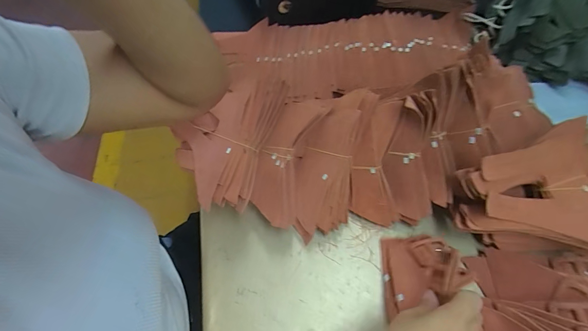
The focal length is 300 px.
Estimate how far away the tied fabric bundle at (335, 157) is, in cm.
43.0
